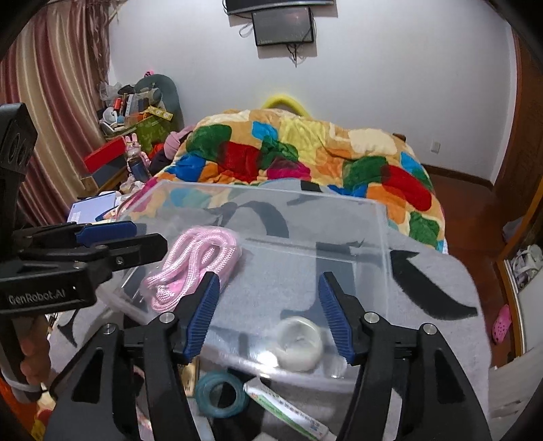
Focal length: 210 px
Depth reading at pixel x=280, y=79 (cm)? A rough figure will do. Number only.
124

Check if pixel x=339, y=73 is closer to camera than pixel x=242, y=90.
Yes.

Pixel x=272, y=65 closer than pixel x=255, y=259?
No.

